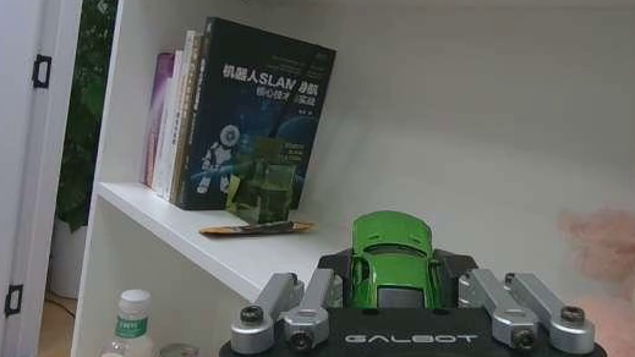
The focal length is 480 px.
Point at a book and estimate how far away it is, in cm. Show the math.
Location: (261, 86)
Edges: (189, 110), (312, 140)
Apparent size = √((312 − 189)² + (140 − 110)²) = 127 px
Physical size ≈ 18.9 cm
Depth = focal length × physical size ÷ apparent size = 480 × 18.9 ÷ 127 = 71.4 cm
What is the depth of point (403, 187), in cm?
63.6
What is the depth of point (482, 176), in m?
0.559
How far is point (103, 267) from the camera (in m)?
0.735
